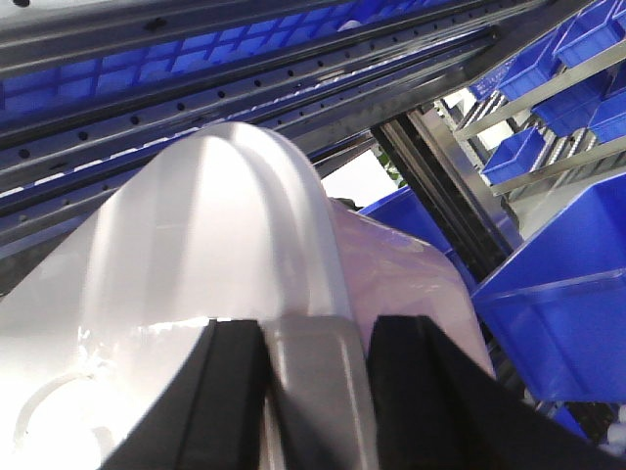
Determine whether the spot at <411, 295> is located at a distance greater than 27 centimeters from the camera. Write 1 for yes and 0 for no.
0
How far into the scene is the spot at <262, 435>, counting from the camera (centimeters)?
9.1 centimeters
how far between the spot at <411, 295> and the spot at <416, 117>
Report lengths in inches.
29.6 inches
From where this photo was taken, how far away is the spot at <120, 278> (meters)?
0.133 meters
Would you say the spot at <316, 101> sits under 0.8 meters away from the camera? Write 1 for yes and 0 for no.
1
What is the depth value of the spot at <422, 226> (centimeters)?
97.3 centimeters
